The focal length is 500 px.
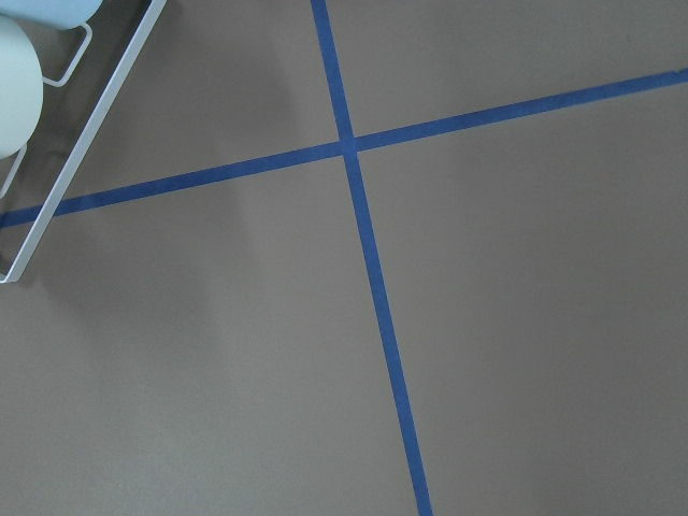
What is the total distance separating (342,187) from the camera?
34.7cm

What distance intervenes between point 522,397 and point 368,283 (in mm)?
137

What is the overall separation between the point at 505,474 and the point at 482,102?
0.864ft

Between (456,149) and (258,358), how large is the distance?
201mm

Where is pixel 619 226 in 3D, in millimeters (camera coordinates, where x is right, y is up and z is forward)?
(193, 24, 351)

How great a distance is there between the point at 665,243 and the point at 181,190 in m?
0.342

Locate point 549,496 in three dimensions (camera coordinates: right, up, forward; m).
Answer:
(0.148, -0.169, 0.358)

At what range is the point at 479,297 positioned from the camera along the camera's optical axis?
0.352 m

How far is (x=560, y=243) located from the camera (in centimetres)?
35.1

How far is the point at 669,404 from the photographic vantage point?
14.04 inches

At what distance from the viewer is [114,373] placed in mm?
351

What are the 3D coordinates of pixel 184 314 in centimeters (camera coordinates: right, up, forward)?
(-11.2, -3.7, 35.0)

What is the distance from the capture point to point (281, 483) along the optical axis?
356mm

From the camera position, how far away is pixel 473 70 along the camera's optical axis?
345 millimetres

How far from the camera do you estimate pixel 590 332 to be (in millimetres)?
354

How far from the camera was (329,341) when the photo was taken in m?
0.352

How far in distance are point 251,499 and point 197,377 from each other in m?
0.095

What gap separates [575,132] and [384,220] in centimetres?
14.6
